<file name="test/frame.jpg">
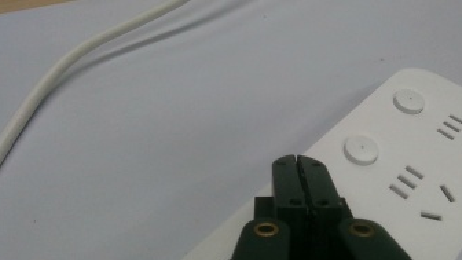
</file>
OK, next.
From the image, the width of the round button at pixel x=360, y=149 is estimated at 1.5 centimetres.
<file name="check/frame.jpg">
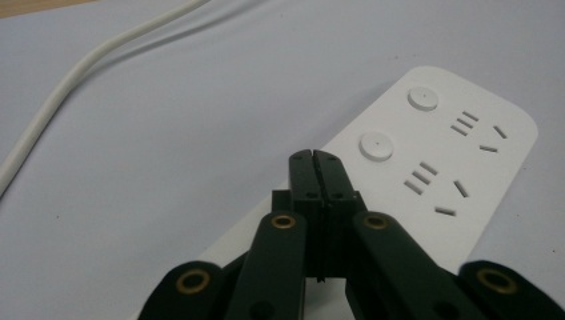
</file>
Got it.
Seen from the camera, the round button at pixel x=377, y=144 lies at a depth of 12.5 centimetres.
